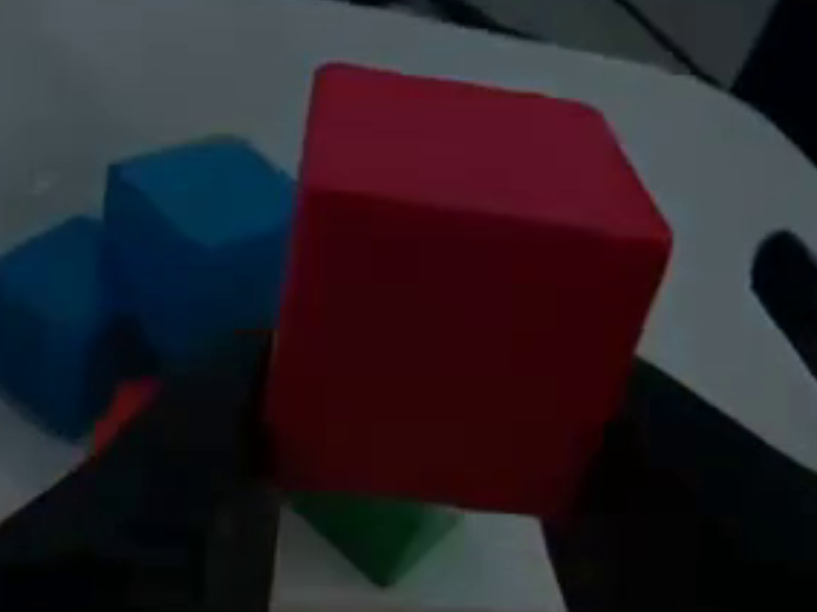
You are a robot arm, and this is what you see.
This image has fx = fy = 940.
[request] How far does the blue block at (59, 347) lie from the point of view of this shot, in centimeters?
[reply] The depth is 18.3 centimeters.
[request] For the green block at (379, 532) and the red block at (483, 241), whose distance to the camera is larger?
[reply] Looks like the green block.
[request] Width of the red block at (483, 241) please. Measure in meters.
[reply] About 0.029 meters, judging by the image.
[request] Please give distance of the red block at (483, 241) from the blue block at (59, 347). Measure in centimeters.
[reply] About 13.0 centimeters, straight-line.
